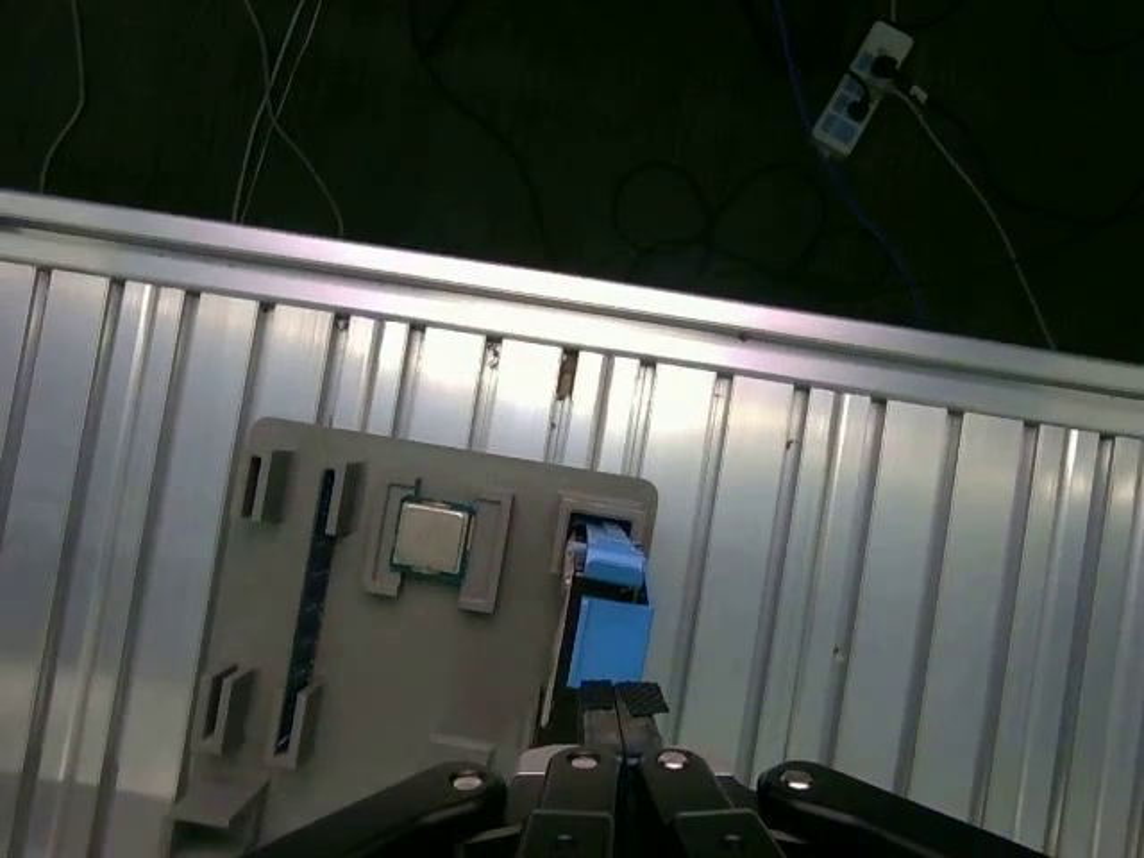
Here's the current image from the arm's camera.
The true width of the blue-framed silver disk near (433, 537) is 0.035 meters.
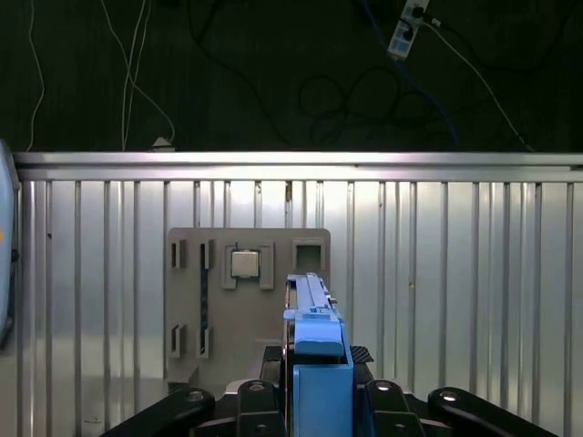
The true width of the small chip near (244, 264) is 0.035 meters.
